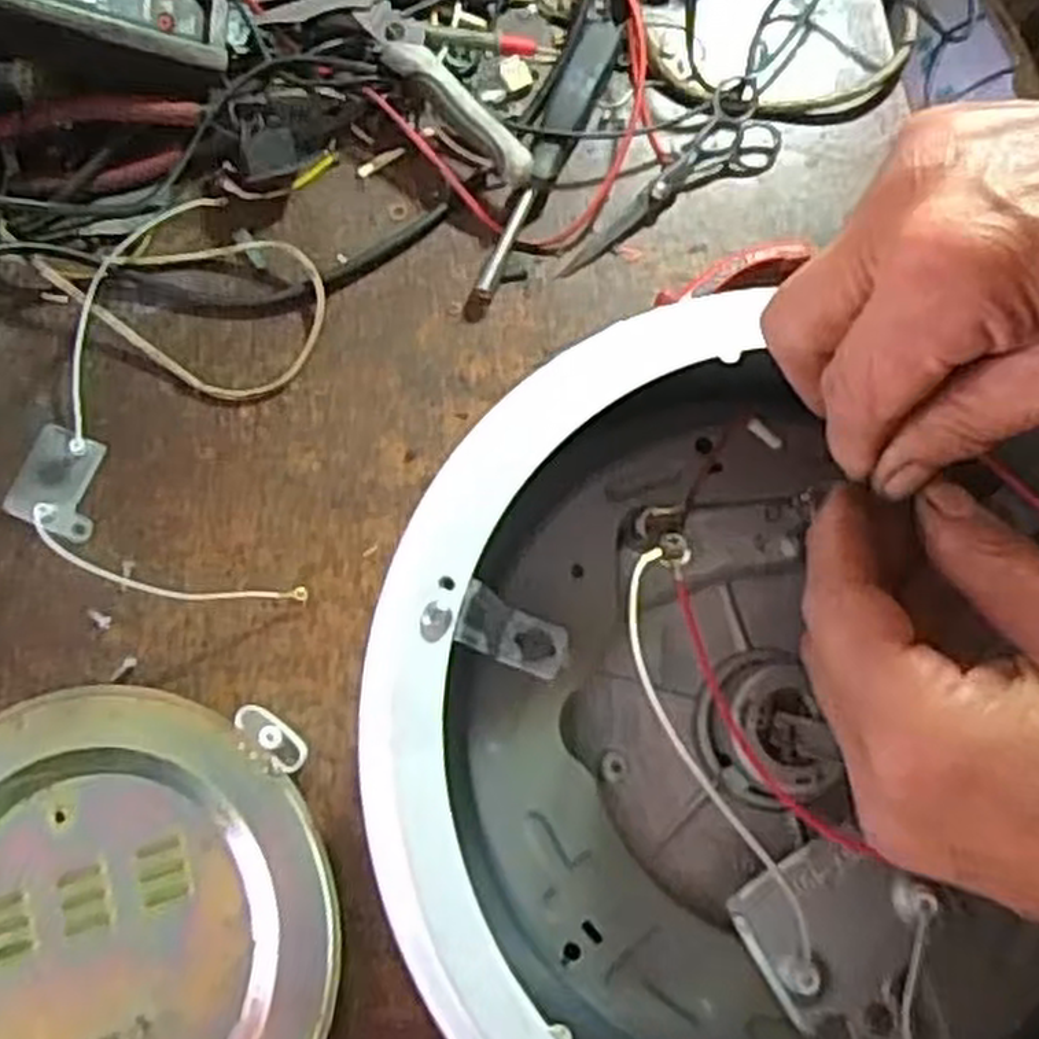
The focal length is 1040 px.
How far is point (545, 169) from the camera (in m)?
0.513
